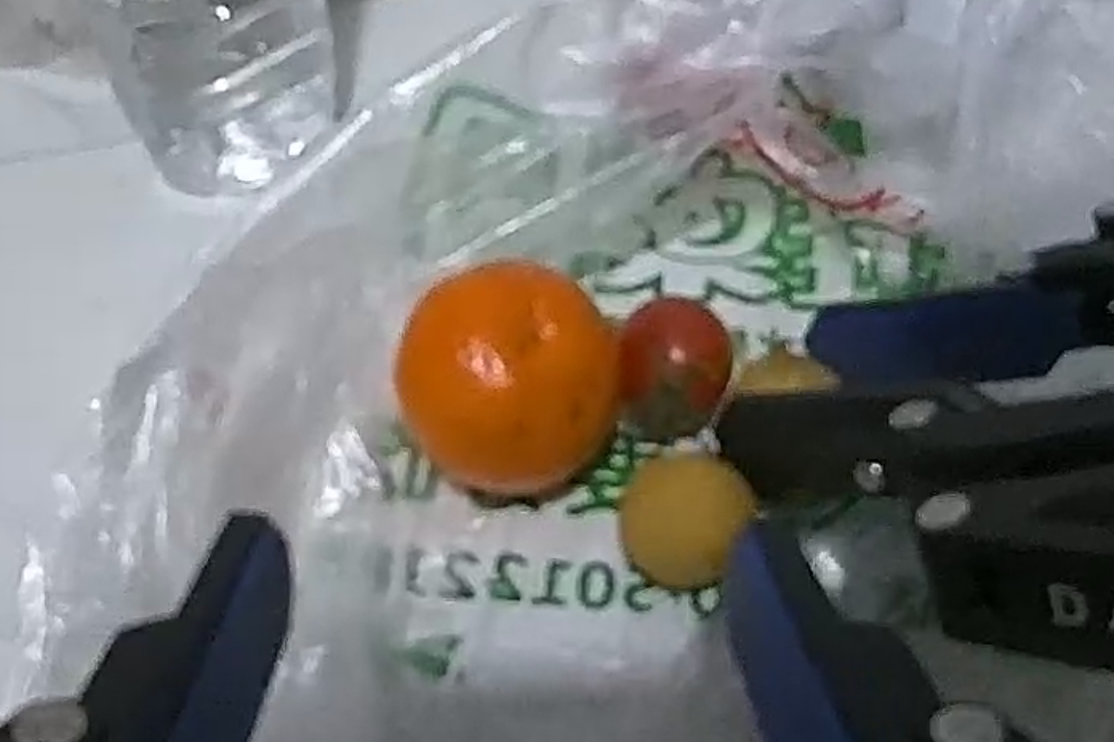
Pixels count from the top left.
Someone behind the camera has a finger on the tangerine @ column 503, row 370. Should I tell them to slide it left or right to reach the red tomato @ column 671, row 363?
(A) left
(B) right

(B)

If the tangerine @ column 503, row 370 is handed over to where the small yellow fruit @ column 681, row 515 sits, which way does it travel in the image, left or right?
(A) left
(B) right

(B)

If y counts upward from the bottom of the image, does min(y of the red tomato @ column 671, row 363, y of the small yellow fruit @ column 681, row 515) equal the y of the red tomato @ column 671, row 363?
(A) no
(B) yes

(A)

